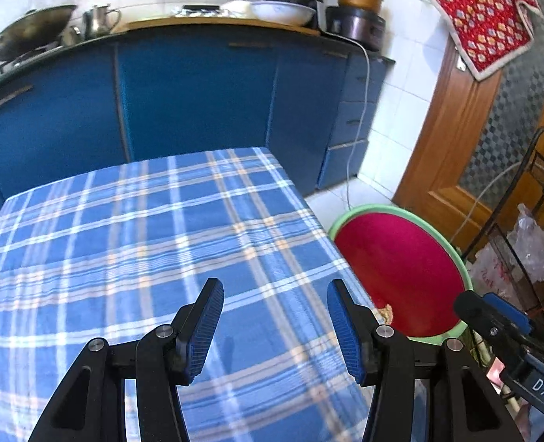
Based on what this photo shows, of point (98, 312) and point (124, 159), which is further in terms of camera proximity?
point (124, 159)

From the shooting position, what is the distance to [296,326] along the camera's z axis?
199 mm

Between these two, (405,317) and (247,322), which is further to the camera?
(405,317)

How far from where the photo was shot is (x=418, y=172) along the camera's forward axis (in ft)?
3.591

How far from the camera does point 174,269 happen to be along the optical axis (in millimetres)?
230

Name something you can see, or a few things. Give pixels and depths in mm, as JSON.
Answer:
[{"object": "red bin", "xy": [401, 267], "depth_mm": 418}, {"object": "desk", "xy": [144, 246], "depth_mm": 246}]

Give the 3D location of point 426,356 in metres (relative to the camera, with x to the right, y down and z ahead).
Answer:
(0.051, 0.046, 0.060)

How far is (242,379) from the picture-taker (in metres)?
0.160

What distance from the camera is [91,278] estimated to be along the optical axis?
203 millimetres

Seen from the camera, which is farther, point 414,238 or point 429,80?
point 429,80

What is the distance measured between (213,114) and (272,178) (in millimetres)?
398

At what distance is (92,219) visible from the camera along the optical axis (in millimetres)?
265

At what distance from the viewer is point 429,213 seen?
112.9cm

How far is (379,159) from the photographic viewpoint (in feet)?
4.349

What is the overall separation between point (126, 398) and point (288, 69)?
867mm

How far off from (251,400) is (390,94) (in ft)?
4.644

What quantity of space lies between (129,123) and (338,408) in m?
0.654

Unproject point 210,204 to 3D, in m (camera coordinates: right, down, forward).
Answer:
(-0.080, -0.021, 0.307)
